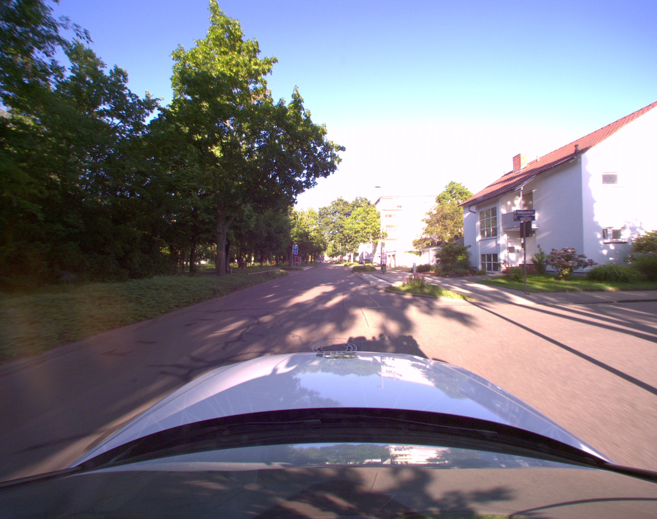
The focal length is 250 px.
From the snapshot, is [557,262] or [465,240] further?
[465,240]

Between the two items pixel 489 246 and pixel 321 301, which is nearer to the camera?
pixel 321 301

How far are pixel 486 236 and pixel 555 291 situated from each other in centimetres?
974

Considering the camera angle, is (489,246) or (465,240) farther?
(465,240)

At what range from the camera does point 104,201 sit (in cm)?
1196

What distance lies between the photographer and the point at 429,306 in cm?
779

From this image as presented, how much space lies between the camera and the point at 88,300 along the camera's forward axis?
6.17 metres

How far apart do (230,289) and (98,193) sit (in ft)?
25.9

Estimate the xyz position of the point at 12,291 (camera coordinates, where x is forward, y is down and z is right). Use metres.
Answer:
(9.36, 1.27, -12.23)

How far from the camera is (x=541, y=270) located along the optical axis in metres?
13.8

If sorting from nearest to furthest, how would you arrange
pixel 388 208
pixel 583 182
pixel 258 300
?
pixel 258 300, pixel 583 182, pixel 388 208

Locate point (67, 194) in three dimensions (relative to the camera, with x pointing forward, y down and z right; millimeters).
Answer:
(11553, -2941, -12496)

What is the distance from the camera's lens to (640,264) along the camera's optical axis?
10.8m

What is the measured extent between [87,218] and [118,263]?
9.31 ft

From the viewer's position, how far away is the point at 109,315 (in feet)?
18.8

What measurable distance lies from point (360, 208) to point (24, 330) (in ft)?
96.2

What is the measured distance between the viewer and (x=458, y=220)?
37.9 meters

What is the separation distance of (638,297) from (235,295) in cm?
1536

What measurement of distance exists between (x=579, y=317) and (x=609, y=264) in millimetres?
9325

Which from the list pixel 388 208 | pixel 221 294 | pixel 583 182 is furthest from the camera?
pixel 388 208

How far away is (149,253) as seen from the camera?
611 inches

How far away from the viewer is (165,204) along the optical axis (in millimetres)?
15455

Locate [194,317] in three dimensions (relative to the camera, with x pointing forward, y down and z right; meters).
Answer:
(6.98, 1.66, -3.94)
